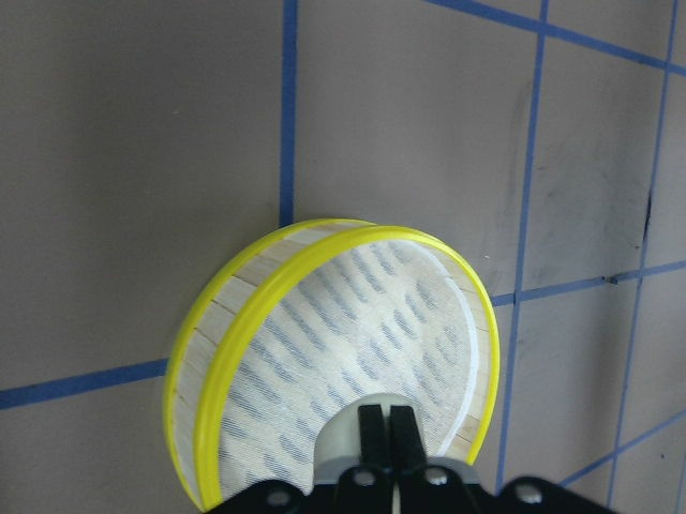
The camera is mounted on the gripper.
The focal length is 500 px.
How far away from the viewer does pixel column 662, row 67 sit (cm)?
About 54.8 cm.
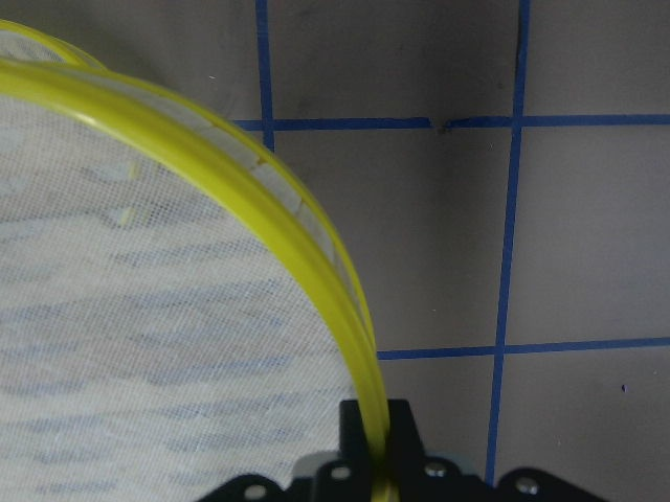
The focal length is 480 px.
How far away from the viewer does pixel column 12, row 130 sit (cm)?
About 13.8 cm.
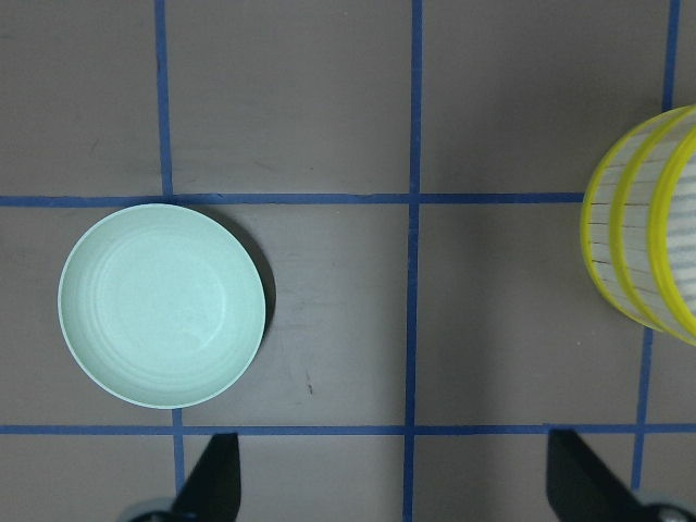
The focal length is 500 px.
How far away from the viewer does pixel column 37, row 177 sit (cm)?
About 49.3 cm.
